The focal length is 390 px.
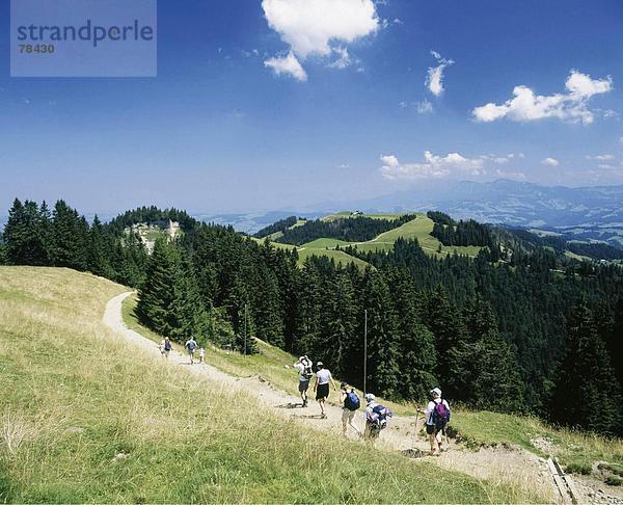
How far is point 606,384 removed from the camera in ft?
129

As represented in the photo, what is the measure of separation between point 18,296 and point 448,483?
149ft

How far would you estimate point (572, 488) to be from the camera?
10.5m

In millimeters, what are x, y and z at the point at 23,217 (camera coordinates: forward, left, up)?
(76938, 57474, 6938)

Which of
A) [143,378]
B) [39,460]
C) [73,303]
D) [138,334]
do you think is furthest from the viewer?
[73,303]

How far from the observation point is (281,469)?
7176 mm

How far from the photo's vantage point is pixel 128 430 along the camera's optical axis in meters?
8.20

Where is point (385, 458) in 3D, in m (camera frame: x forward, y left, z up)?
(9.33, -1.80, -4.98)

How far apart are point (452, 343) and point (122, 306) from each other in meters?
44.6

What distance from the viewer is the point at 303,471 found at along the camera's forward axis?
23.6 feet

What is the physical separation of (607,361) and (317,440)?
145 feet

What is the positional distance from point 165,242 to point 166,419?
4291cm

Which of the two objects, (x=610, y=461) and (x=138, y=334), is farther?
(x=138, y=334)

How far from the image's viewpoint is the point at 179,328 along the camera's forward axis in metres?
44.7

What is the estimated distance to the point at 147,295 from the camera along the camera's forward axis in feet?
154

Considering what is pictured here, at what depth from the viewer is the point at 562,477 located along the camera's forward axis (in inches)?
462

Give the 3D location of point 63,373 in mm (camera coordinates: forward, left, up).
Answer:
(12016, 7715, -3768)

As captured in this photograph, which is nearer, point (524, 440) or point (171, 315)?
point (524, 440)

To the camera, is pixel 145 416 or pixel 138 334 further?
pixel 138 334

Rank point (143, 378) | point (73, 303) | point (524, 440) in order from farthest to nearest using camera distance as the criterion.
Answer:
point (73, 303) > point (524, 440) > point (143, 378)

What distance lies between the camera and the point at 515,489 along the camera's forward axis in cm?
800

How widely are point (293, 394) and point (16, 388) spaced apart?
15846 millimetres

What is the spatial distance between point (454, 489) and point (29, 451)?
27.0 feet
